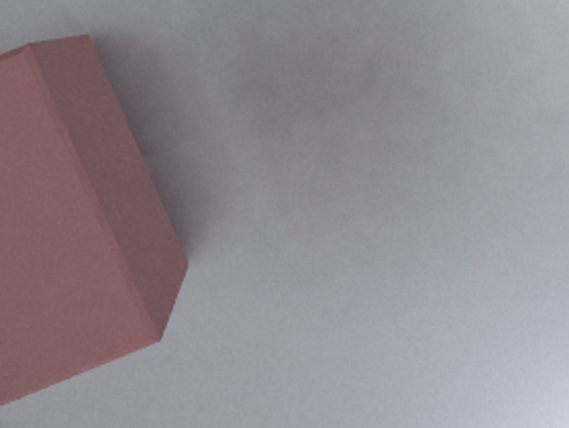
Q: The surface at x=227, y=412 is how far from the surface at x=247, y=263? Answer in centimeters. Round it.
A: 3 cm.
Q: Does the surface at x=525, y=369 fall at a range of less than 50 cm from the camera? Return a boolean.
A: True
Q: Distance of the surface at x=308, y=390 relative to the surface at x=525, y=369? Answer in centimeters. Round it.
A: 5 cm.
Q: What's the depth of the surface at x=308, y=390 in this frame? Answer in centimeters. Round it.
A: 23 cm.
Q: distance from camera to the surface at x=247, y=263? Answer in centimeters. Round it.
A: 23 cm.
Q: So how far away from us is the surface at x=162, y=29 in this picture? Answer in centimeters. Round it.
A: 22 cm.
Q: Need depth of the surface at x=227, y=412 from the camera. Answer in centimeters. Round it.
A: 23 cm.
